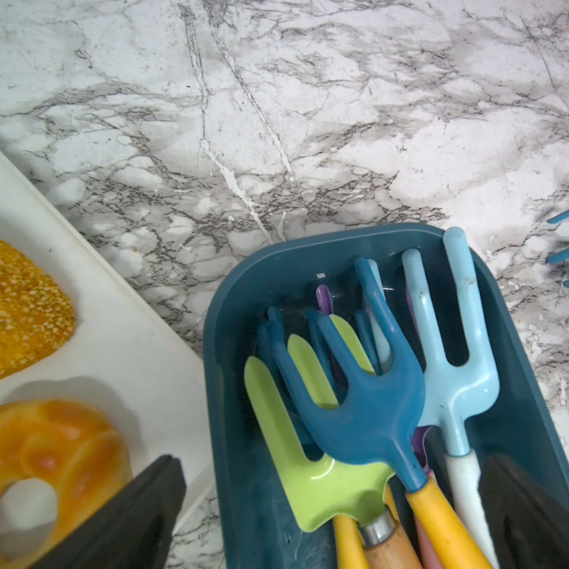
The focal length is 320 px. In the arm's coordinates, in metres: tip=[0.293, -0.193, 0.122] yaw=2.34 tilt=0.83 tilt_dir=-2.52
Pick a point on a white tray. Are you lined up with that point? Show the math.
White tray: pixel (124, 366)
Spot straight below the gripper: (303, 446)
Gap right in the image ≈ -0.109 m
Gap up in the image ≈ 0.041 m
Image right, in the arm's axes = (cos(yaw), sin(yaw)) = (cos(2.34), sin(2.34)) = (-0.696, 0.718)
Image up, in the arm's axes = (-sin(yaw), cos(yaw)) = (-0.718, -0.696)
Move = gap right × image right + gap up × image up = -0.109 × (-0.696, 0.718) + 0.041 × (-0.718, -0.696) = (0.046, -0.107) m
Target = tip + move = (0.293, -0.193) + (0.046, -0.107) = (0.339, -0.300) m
Distance to move = √(0.046² + (-0.107)²) = 0.116 m
Lined up (within 0.02 m)? 0.116 ≥ 0.02, so no
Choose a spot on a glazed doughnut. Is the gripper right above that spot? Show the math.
Glazed doughnut: pixel (55, 441)
Spot straight below the gripper: (303, 446)
Gap right in the image ≈ -0.125 m
Gap up in the image ≈ 0.003 m
Image right, in the arm's axes = (cos(yaw), sin(yaw)) = (cos(2.34), sin(2.34)) = (-0.696, 0.718)
Image up, in the arm's axes = (-sin(yaw), cos(yaw)) = (-0.718, -0.696)
Move = gap right × image right + gap up × image up = -0.125 × (-0.696, 0.718) + 0.003 × (-0.718, -0.696) = (0.085, -0.092) m
Target = tip + move = (0.293, -0.193) + (0.085, -0.092) = (0.378, -0.285) m
Distance to move = √(0.085² + (-0.092)²) = 0.125 m
Lined up (within 0.02 m)? 0.125 ≥ 0.02, so no
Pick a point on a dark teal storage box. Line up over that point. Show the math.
Dark teal storage box: pixel (279, 275)
Spot straight below the gripper: (303, 446)
Gap right in the image ≈ -0.016 m
Gap up in the image ≈ 0.084 m
Image right, in the arm's axes = (cos(yaw), sin(yaw)) = (cos(2.34), sin(2.34)) = (-0.696, 0.718)
Image up, in the arm's axes = (-sin(yaw), cos(yaw)) = (-0.718, -0.696)
Move = gap right × image right + gap up × image up = -0.016 × (-0.696, 0.718) + 0.084 × (-0.718, -0.696) = (-0.049, -0.070) m
Target = tip + move = (0.293, -0.193) + (-0.049, -0.070) = (0.244, -0.263) m
Distance to move = √((-0.049)² + (-0.070)²) = 0.085 m
Lined up already (within 0.02 m)? 0.085 ≥ 0.02, so no
